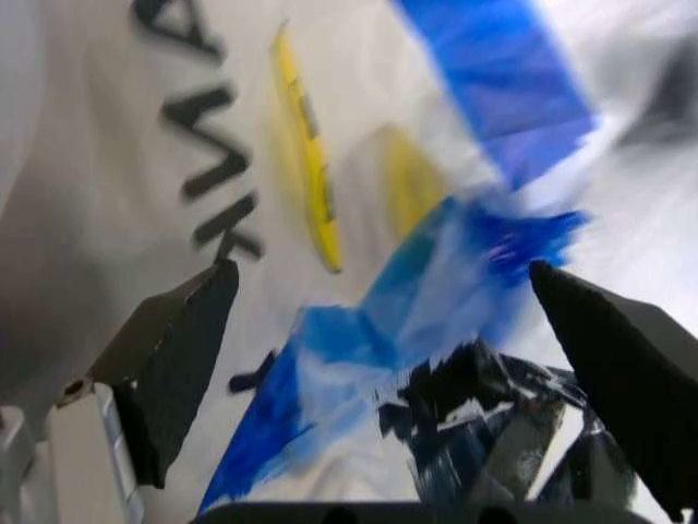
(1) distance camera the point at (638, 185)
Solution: Approximately 0.222 m
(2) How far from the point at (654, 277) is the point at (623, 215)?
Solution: Approximately 0.035 m
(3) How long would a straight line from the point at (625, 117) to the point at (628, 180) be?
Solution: Approximately 0.030 m
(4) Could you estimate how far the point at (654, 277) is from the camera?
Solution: Approximately 0.225 m
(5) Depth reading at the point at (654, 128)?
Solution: Approximately 0.213 m
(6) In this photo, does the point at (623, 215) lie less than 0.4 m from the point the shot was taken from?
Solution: Yes
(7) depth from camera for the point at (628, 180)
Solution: Approximately 0.224 m
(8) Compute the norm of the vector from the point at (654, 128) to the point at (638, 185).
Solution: Approximately 0.026 m
